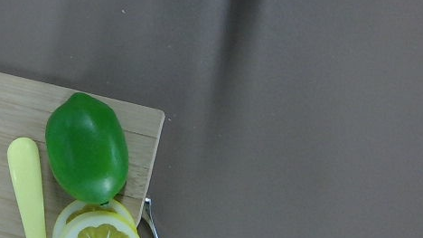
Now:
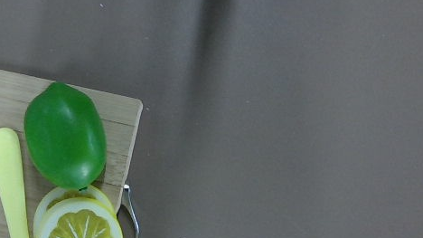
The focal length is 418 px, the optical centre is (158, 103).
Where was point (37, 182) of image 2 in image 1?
[56, 194]
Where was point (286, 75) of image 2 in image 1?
[312, 87]
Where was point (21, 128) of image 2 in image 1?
[41, 139]
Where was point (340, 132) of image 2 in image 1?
[368, 147]
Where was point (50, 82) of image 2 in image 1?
[71, 92]
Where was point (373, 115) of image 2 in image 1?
[403, 130]
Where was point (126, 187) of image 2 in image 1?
[147, 200]
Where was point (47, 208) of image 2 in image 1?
[67, 221]
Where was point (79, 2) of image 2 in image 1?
[100, 7]
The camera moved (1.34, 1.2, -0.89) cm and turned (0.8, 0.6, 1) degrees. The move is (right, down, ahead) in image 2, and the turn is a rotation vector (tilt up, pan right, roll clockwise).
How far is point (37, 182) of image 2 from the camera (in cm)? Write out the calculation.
Same point in image 1: (56, 194)
Lens distortion: small
Corrected for the turn = (56, 194) rotated by (-0.8, -0.6, -1) degrees = (53, 202)
Disparity in y = 202 - 182 = 20 px
Pixels from centre = 202 - 103 = 99 px
Depth = (focal length × move down - pixels from centre × move ahead) / disparity = (418 × 1.2 - 99 × (-0.89)) / 20 = (501.6 - (-88.11)) / 20 = 589.71 / 20 = 29.5 cm
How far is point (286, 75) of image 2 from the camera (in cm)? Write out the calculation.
Same point in image 1: (312, 87)
Lens distortion: small
Corrected for the turn = (312, 87) rotated by (-0.8, -0.6, -1) degrees = (307, 90)
Disparity in x = 307 - 286 = 21 px
Pixels from centre = 307 - 158 = 149 px
Depth = (focal length × move right - pixels from centre × move ahead) / disparity = (418 × 1.34 - 149 × (-0.89)) / 21 = (560.12 - (-132.61)) / 21 = 692.73 / 21 = 33.0 cm
